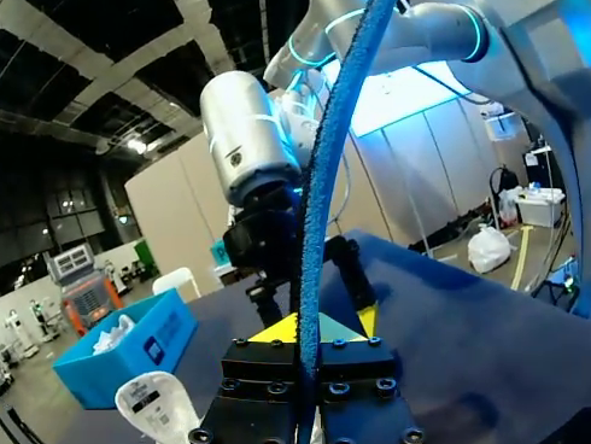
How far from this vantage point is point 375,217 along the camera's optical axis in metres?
2.157

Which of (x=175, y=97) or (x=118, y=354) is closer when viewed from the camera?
(x=118, y=354)

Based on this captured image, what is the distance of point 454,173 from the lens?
2.146 m

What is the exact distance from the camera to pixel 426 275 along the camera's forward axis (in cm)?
45.3

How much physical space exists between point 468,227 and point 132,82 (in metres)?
6.155

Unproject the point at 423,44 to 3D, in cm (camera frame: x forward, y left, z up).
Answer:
(27.8, -18.9, 26.8)

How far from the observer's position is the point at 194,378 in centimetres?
42.2

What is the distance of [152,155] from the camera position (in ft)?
20.364

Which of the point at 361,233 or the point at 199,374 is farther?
the point at 361,233

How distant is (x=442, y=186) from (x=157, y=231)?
2945mm

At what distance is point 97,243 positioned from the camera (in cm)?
566.5

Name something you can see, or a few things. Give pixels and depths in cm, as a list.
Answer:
- blue insole (319, 199): 7.4 cm

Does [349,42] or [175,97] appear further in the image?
[175,97]

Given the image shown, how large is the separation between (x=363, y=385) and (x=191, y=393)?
0.462 metres

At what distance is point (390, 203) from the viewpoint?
2.155 meters

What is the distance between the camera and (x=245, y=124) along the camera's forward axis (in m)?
0.278

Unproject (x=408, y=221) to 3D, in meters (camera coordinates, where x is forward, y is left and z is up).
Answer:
(2.182, -1.033, 0.003)

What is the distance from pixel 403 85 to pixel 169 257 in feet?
8.849
